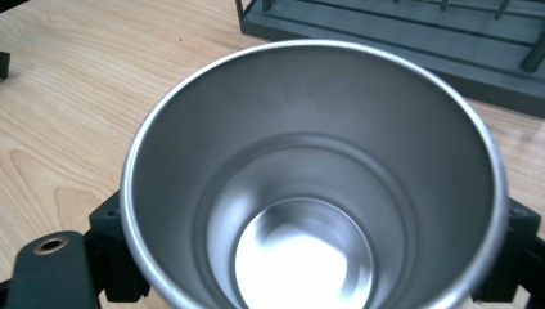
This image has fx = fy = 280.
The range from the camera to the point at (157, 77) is 23 cm.
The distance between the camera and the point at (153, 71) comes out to 23 cm.
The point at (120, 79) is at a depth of 23 cm.
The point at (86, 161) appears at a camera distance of 18 cm.
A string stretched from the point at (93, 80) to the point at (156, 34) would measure 8 cm.
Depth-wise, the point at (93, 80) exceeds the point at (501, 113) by 7 cm.
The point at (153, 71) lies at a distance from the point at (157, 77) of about 1 cm.
